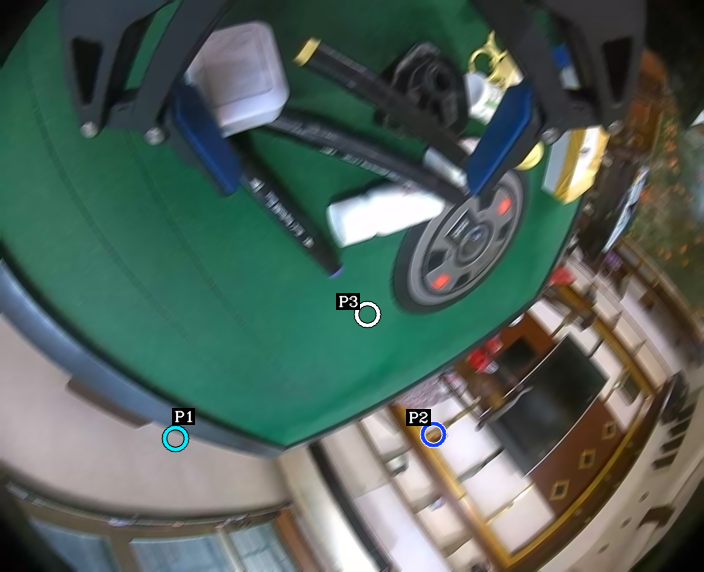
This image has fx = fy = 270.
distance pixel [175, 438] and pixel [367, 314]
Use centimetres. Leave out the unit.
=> 121.7
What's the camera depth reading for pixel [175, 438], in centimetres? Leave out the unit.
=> 85.7
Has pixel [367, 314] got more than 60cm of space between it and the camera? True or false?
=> false
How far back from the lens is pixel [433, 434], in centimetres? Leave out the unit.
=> 178.7
